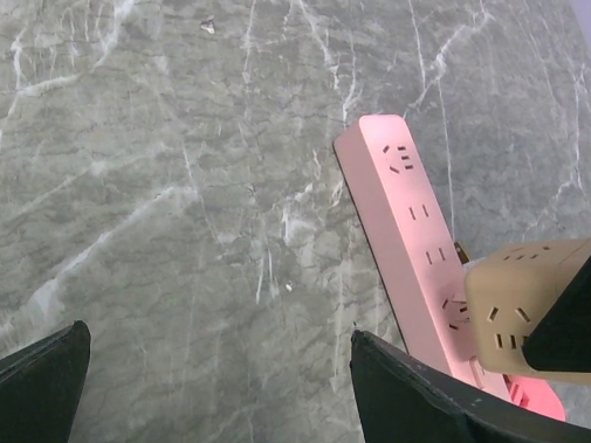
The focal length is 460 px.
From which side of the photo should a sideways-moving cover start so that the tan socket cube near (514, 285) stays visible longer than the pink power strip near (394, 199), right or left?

left

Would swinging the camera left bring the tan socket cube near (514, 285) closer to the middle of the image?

no

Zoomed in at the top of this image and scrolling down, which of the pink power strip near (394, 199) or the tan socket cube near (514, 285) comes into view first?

the pink power strip

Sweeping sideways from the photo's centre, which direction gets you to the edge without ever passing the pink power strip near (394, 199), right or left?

left

